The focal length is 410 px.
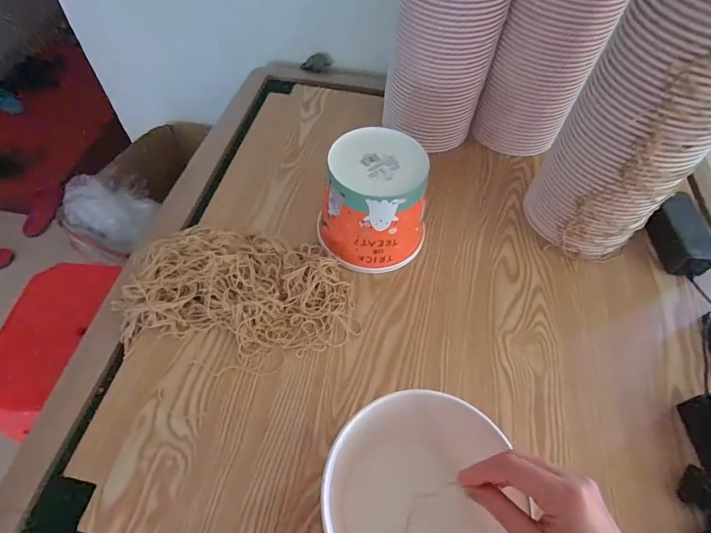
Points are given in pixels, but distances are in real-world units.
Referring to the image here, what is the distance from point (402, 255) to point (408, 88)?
31.2 cm

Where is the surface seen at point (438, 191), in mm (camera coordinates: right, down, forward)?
(144, -129, 706)

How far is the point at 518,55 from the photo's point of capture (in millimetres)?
662

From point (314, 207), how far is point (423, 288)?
221 millimetres

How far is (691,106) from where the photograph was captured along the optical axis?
16.19 inches

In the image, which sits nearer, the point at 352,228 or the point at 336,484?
the point at 336,484

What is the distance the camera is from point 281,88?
0.840 m

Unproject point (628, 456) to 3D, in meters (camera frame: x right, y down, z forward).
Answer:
(0.315, 0.219, 0.470)

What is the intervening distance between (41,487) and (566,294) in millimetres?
687

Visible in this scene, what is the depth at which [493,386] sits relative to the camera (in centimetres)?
51.0

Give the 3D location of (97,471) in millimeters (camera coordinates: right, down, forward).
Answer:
(-278, 221, 439)

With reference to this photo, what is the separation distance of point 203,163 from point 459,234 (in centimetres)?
45.9

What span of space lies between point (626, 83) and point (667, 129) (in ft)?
0.247

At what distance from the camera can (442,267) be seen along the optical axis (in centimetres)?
61.0

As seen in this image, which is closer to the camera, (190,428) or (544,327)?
(190,428)

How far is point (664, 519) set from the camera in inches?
17.12

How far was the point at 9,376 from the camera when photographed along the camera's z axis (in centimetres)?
72.6

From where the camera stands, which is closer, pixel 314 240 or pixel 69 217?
pixel 314 240

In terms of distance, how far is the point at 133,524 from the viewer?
0.415m

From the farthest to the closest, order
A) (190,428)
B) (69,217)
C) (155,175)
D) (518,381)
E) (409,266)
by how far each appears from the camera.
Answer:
(155,175) > (69,217) > (409,266) > (518,381) > (190,428)

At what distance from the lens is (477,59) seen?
643 mm

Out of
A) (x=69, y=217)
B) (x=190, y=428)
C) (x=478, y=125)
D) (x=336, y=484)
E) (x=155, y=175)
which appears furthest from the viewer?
(x=155, y=175)

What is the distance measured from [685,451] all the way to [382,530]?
0.366 m
